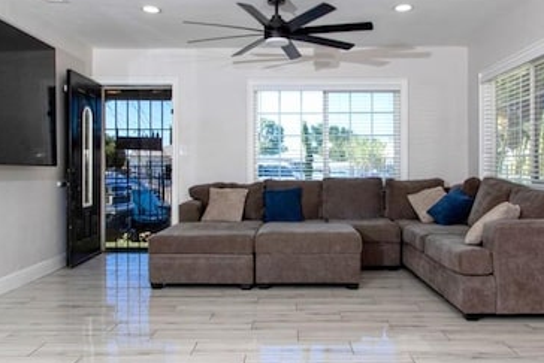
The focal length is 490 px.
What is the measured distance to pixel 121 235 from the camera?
6.38 metres

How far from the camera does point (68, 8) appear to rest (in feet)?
14.7

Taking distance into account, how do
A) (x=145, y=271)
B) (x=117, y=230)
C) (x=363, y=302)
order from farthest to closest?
(x=117, y=230)
(x=145, y=271)
(x=363, y=302)

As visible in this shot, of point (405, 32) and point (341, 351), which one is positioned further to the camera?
point (405, 32)

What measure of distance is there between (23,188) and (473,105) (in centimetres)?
487

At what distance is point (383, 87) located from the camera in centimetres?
589

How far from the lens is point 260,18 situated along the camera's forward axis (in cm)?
370

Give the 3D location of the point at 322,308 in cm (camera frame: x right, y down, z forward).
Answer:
(38, 94, 365)

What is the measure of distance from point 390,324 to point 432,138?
10.8 feet

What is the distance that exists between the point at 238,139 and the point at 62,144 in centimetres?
194

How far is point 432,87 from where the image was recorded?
19.2ft

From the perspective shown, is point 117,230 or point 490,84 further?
point 117,230

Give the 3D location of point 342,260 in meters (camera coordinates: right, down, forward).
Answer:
(0.62, 0.68, 4.18)

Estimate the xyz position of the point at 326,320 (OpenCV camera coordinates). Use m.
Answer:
(0.38, 0.95, 3.35)

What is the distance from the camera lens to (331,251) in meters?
4.19

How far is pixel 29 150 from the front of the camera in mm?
4158

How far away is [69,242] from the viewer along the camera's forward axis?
17.1 feet

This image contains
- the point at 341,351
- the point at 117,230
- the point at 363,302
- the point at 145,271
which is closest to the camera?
the point at 341,351

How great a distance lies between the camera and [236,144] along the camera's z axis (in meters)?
6.00

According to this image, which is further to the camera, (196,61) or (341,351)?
(196,61)

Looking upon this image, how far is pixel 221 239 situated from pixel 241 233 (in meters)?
0.18

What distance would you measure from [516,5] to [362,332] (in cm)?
331

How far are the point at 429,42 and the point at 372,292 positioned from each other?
317cm
